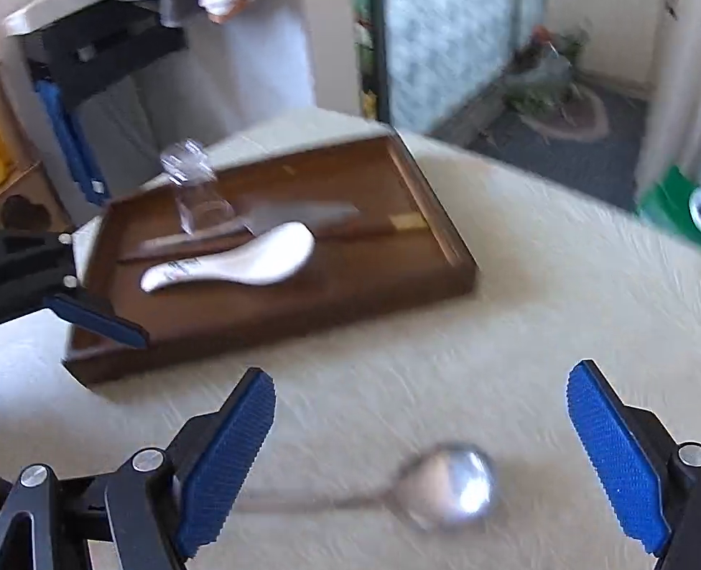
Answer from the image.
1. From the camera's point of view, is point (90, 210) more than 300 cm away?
No.
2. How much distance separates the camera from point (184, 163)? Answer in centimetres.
29.6
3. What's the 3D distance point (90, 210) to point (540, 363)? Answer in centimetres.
130.7
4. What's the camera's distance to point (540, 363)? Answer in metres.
0.236
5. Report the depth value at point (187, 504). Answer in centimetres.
7.1
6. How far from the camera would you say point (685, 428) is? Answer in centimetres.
18.8
